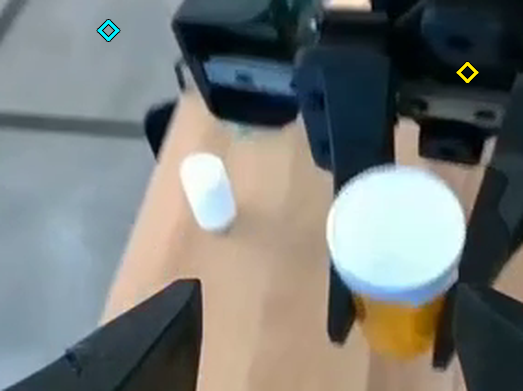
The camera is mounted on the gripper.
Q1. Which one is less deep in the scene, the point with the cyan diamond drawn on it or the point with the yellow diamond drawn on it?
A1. The point with the yellow diamond drawn on it.

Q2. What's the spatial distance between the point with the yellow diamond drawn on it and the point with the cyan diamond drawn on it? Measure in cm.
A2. 228.3 cm.

